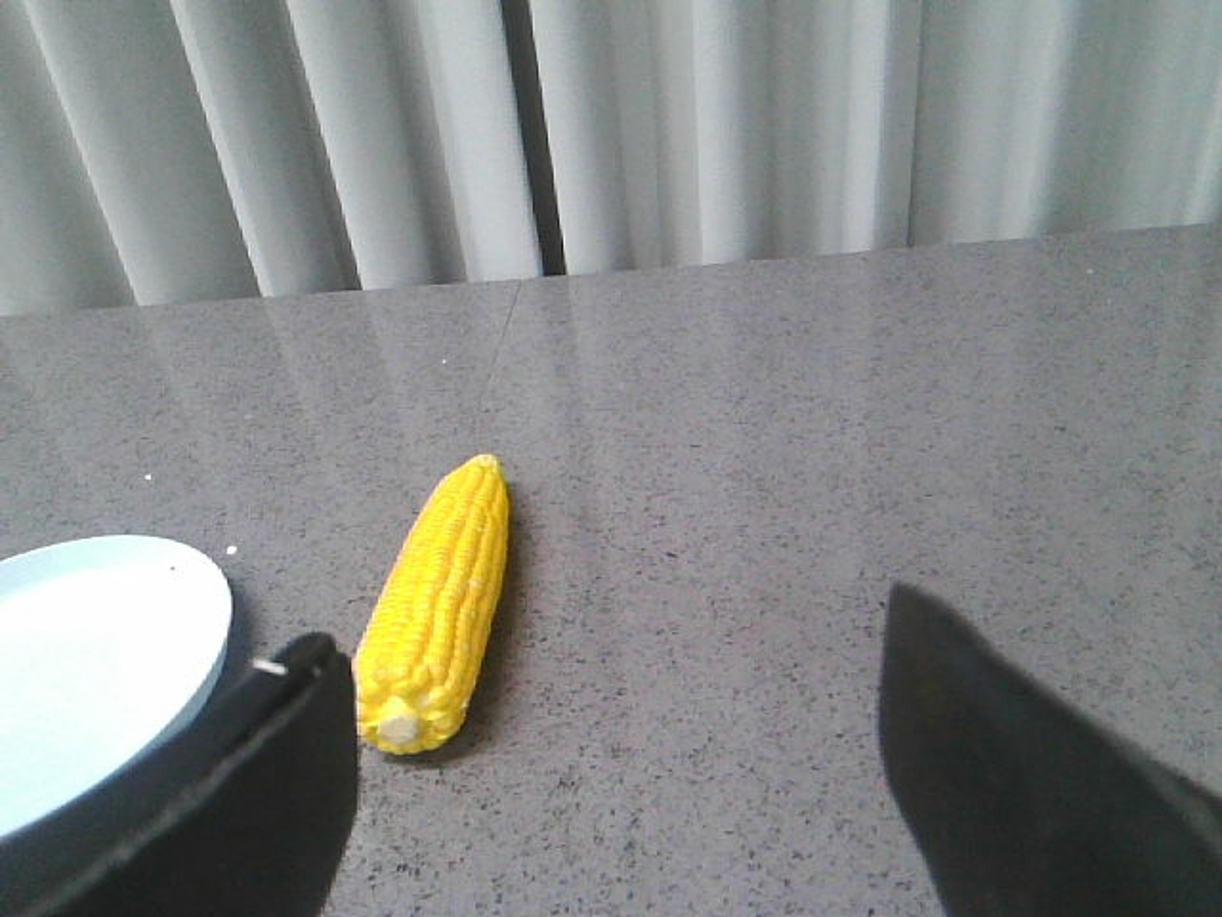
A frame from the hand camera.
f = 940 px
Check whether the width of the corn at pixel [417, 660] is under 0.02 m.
no
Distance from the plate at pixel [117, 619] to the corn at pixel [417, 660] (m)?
roughly 0.190 m
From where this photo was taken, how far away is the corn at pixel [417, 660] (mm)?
roughly 350 mm
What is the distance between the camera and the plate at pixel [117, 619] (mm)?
roughly 450 mm
